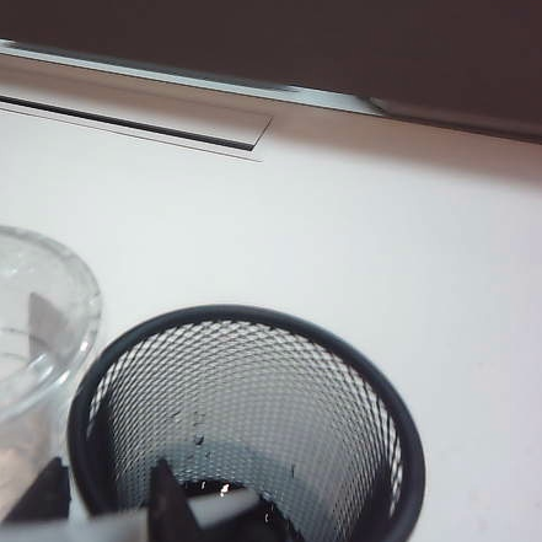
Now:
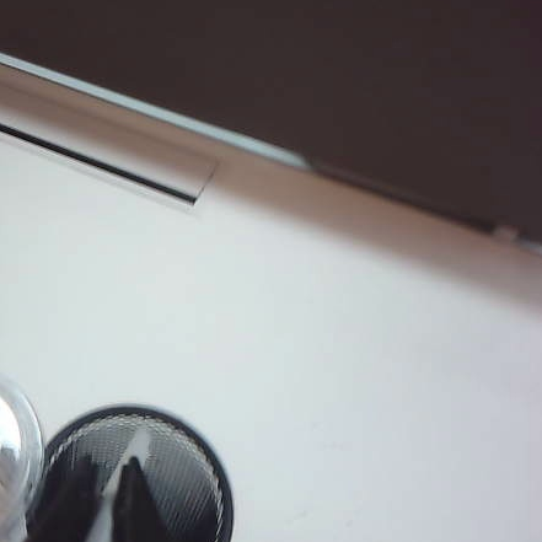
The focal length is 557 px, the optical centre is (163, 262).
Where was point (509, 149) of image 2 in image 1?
out of view
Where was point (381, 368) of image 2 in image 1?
[515, 286]
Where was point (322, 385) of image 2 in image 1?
[444, 307]
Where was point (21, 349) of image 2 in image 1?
hidden
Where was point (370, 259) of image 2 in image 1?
[470, 185]
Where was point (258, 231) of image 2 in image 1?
[331, 169]
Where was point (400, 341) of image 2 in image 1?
[530, 259]
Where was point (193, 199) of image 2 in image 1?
[250, 148]
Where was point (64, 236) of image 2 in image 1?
[110, 188]
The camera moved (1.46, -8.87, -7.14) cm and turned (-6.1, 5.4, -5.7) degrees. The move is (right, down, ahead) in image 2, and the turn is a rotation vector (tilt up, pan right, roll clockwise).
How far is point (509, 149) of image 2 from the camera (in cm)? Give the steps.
Same point in image 1: out of view, so can't triangulate
Estimated depth: about 55.5 cm
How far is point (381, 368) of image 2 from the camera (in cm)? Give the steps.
Same point in image 1: (515, 286)
Lens distortion: small
Without the rotation = (515, 286) rotated by (6.1, -5.4, 5.7) degrees = (444, 257)
Parallax in y = 257 - 368 = -111 px
Pixels from centre = 257 - 262 = -5 px
Depth = (focal length * move down - pixels from centre * move ahead) / parallax = (557 * (-8.87) - (-5) * (-7.14)) / (-111) = (-4940.59 - 35.7) / (-111) = -4976.29 / (-111) = 44.8 cm
